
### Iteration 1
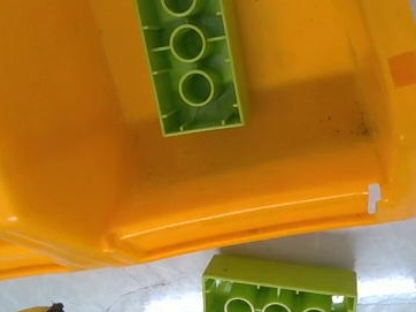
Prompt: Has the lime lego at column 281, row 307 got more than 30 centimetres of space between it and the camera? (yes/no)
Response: no

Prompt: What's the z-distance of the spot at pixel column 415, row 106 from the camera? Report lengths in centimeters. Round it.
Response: 10

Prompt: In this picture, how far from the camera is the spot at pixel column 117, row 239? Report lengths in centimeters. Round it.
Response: 16


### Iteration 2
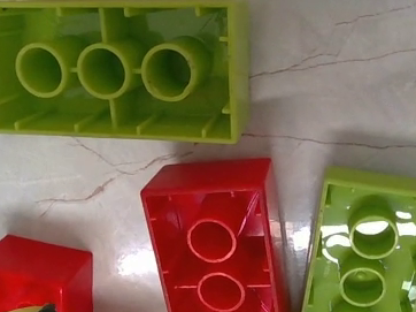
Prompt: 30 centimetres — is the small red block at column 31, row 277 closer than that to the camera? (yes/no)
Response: yes

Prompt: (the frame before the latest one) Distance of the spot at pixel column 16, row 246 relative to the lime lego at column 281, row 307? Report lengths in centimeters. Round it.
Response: 11


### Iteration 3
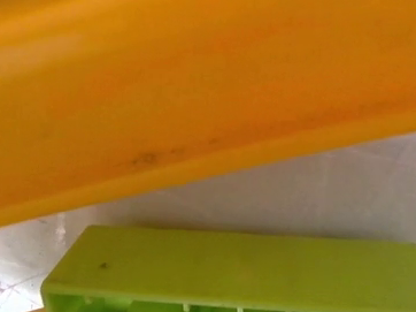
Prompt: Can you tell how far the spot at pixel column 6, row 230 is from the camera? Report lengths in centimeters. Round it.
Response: 10

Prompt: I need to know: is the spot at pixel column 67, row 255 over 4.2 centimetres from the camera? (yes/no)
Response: yes

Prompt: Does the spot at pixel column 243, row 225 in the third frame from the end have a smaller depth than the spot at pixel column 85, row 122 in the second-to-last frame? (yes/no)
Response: no

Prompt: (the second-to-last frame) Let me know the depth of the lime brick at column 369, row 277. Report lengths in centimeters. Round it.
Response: 13

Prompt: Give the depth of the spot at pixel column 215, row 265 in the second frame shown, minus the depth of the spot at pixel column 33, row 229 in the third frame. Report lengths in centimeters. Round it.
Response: 2

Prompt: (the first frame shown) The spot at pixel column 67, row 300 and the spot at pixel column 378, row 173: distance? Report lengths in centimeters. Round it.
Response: 18

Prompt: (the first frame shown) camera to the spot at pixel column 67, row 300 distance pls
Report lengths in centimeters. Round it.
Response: 24

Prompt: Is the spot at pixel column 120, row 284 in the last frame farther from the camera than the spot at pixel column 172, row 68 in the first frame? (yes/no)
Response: no

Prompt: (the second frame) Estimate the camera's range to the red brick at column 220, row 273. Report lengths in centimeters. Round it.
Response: 12

